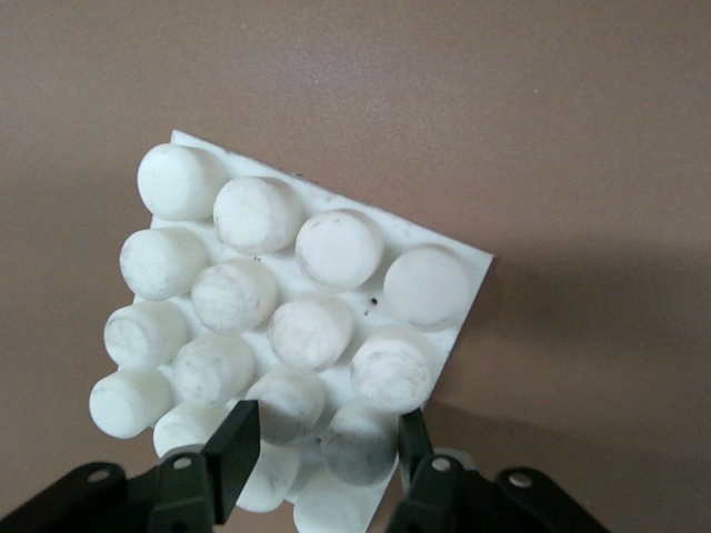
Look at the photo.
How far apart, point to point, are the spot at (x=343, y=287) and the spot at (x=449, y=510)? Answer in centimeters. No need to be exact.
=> 7
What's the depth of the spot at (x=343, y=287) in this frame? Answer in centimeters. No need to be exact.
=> 14
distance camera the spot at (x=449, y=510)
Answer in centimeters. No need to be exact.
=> 9
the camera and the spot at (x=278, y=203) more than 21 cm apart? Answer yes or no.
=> No
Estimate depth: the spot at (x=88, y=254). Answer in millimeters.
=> 189
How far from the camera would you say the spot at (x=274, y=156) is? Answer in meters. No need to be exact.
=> 0.16
